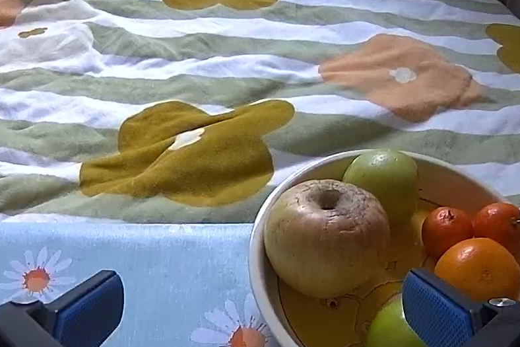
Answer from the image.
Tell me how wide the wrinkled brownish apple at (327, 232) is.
7.2cm
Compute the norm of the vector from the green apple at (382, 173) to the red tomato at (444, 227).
5.7cm
